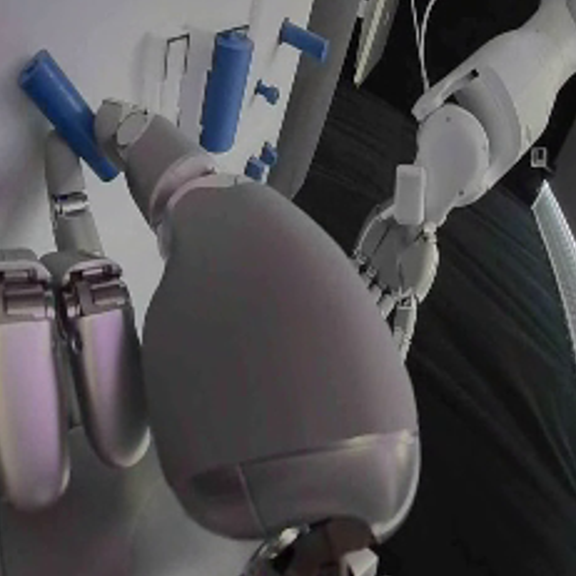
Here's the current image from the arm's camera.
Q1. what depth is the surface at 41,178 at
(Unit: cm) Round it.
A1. 11

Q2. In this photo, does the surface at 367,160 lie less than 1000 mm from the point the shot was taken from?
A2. No

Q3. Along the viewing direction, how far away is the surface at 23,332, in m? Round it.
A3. 0.05

